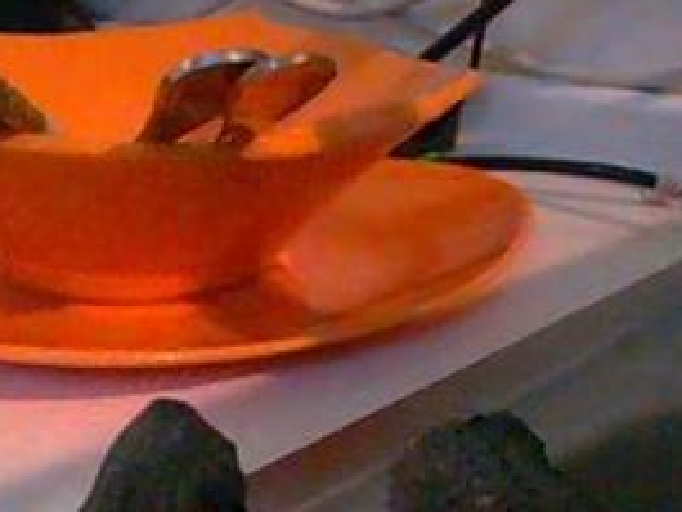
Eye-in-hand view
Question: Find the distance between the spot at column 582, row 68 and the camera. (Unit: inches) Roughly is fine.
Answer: 17 inches

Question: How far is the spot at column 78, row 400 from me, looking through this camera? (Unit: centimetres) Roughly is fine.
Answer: 24 centimetres

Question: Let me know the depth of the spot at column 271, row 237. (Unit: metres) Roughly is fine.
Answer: 0.28 metres

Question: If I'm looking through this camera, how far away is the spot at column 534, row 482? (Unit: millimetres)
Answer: 83 millimetres

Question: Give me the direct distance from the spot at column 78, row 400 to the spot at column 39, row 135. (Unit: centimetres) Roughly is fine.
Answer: 6 centimetres

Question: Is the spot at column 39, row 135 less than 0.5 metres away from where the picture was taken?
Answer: yes

